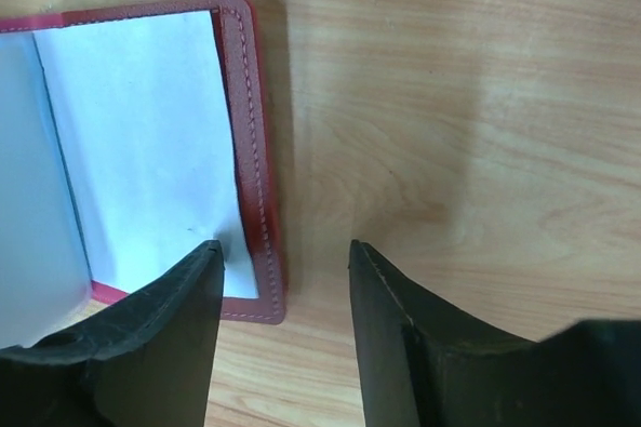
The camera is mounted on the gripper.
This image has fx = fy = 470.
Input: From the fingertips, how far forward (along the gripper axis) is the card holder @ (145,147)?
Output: 0.025 m or so.
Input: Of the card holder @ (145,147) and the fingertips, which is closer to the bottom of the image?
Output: The fingertips are closer to the bottom edge than the card holder @ (145,147).
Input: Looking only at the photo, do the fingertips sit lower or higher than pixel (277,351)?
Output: In the photo, the fingertips appear higher than pixel (277,351).
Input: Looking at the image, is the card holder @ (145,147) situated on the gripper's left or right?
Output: Confirmed: left.
